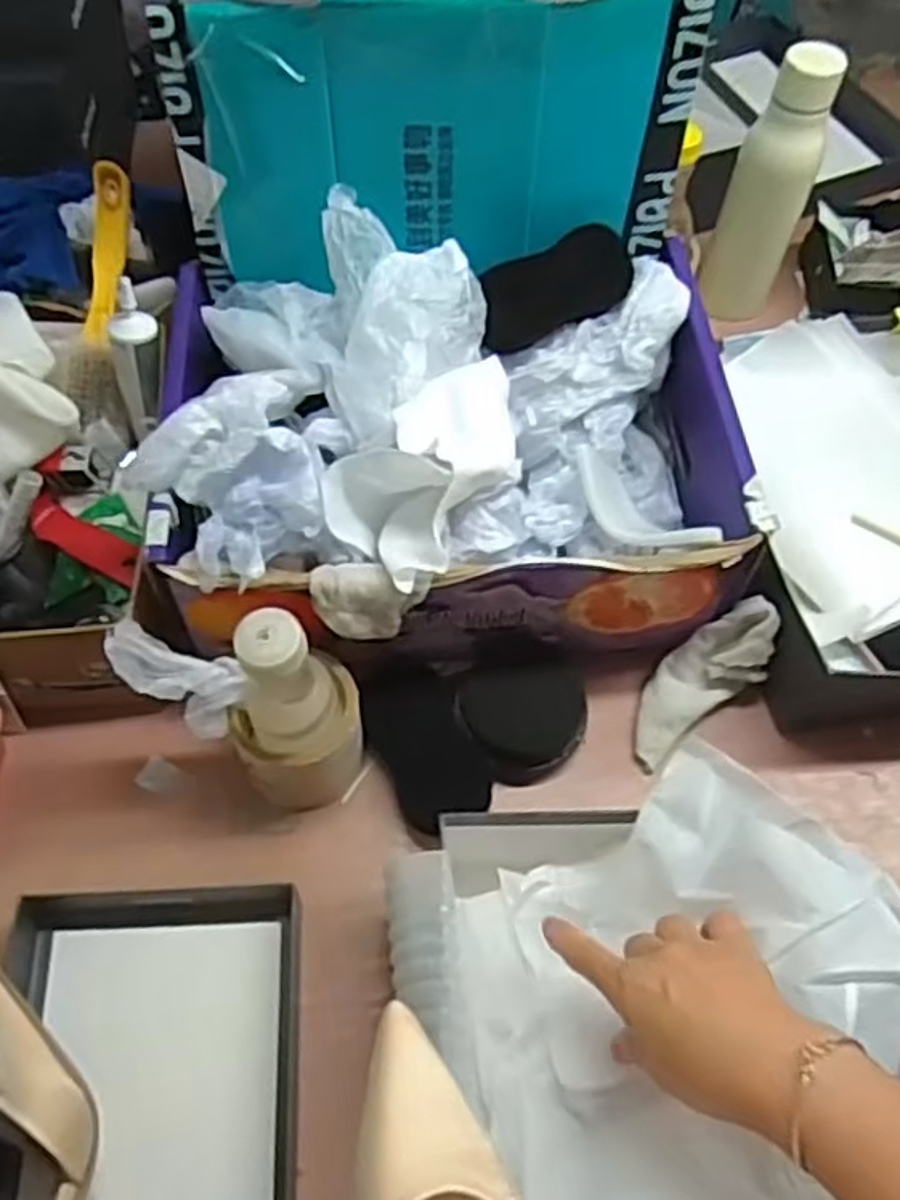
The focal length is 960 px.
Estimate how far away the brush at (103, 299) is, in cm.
77.6
